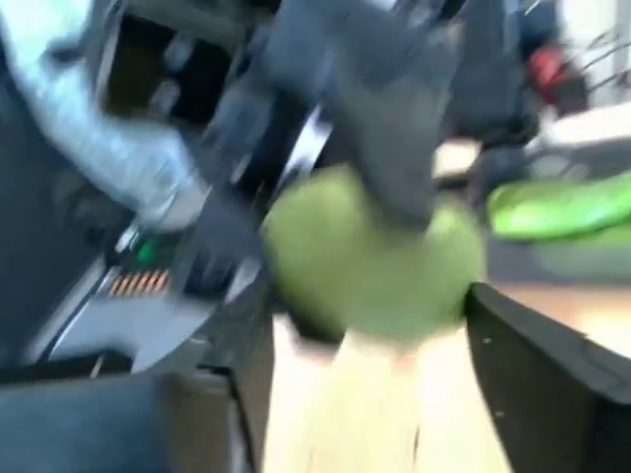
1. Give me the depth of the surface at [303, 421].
Roughly 392 millimetres from the viewpoint.
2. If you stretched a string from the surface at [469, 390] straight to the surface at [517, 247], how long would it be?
I'd say 141 millimetres.
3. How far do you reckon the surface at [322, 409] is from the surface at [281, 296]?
I get 320 millimetres.
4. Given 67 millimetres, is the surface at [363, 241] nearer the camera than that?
No
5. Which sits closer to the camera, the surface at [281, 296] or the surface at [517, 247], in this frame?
The surface at [281, 296] is closest.
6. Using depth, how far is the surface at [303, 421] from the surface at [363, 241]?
Somewhere around 338 millimetres.
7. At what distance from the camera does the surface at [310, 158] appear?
That's 163 millimetres.
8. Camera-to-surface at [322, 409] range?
394 millimetres, roughly.
